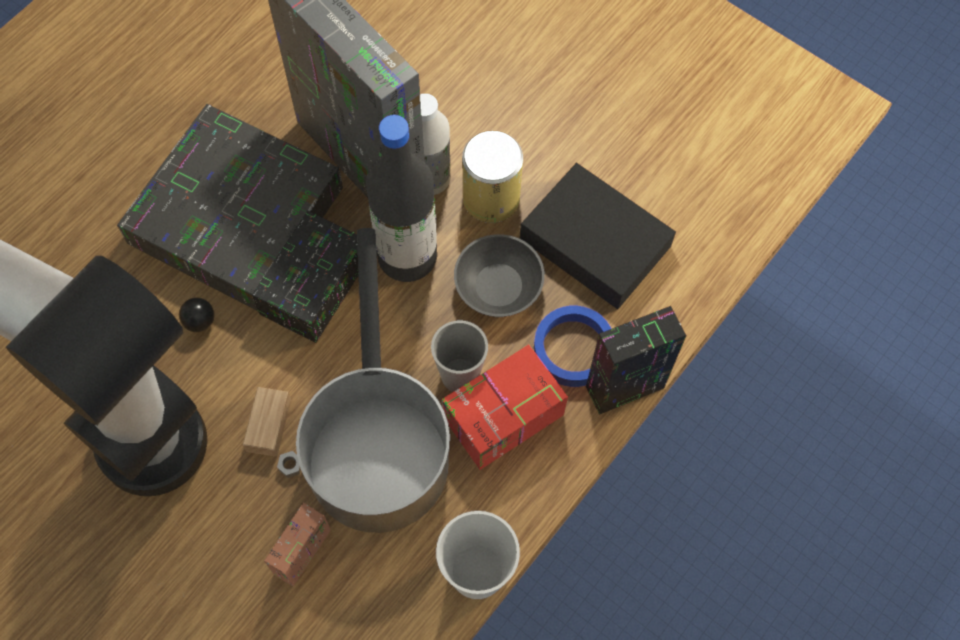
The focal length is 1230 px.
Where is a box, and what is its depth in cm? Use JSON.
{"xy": [504, 406], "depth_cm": 141.4}
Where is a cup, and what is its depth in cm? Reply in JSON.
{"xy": [459, 353], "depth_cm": 149.0}
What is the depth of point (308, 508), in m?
1.359
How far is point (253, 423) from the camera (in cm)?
144.3
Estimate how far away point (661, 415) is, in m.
2.370
